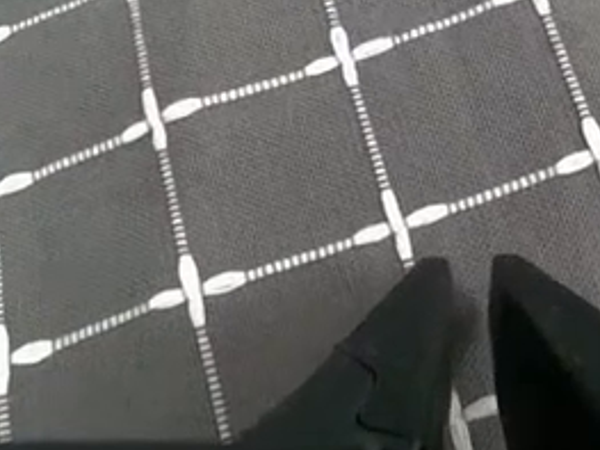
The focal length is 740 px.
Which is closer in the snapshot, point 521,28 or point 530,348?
point 530,348

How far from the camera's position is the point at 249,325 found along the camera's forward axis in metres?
0.127

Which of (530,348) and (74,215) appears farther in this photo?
(74,215)

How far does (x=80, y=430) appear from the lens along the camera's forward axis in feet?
0.434

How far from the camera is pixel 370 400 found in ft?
0.211

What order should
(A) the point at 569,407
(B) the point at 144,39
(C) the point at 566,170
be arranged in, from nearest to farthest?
(A) the point at 569,407, (C) the point at 566,170, (B) the point at 144,39

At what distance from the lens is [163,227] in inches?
5.29

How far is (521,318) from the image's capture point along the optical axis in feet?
0.268

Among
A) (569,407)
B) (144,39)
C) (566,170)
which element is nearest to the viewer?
(569,407)

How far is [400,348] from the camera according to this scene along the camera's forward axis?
0.074 m

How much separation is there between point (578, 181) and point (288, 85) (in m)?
0.053

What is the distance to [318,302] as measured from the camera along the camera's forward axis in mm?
124

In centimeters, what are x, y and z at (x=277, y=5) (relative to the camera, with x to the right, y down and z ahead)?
(-0.4, -4.1, 13.6)

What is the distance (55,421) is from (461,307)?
7.1cm

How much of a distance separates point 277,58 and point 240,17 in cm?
1.1

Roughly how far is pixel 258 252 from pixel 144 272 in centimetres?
2.1

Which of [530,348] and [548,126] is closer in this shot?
[530,348]

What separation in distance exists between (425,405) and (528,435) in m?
0.026

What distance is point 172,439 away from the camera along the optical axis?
0.419 ft

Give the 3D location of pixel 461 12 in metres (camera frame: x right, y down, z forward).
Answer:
(0.029, -0.037, 0.125)

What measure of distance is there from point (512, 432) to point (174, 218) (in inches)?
2.77

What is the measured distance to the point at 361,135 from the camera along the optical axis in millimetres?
127

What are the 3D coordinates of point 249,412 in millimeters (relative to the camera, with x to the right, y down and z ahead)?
(-7, 30, 125)
